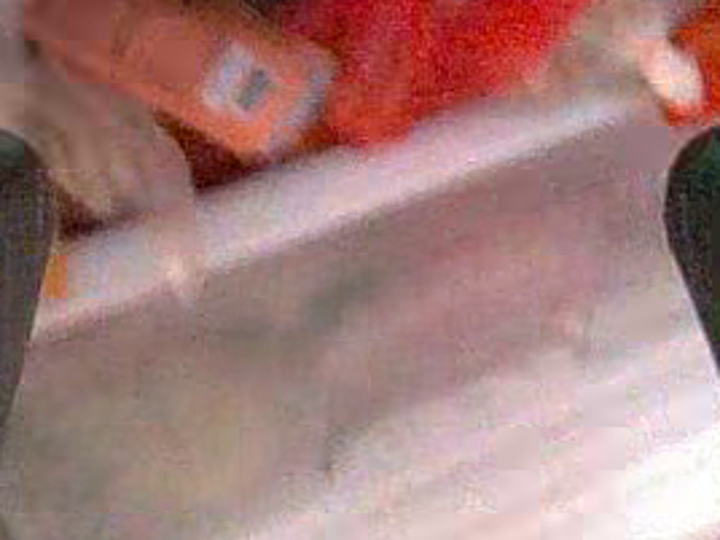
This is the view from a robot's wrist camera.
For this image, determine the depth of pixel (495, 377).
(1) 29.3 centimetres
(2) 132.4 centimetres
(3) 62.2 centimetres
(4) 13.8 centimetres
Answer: 3
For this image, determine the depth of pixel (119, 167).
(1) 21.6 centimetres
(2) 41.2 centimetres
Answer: 2
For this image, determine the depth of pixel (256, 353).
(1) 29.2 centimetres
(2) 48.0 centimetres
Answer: 2
